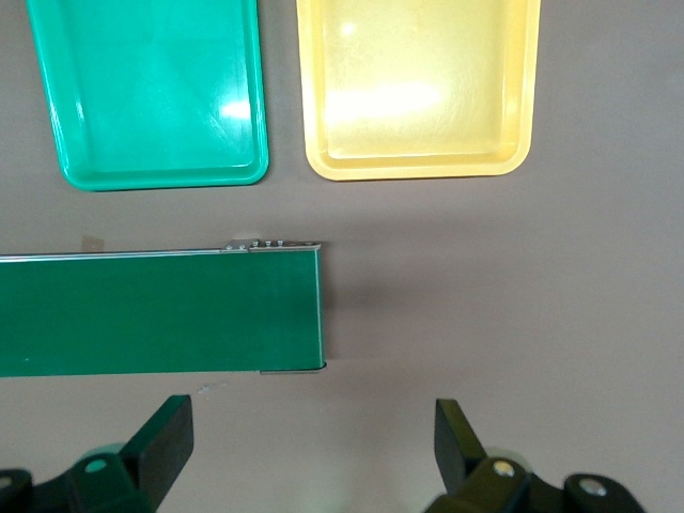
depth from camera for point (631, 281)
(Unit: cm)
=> 55.3 centimeters
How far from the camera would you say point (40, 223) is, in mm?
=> 537 millimeters
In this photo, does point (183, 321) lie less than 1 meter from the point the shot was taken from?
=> Yes
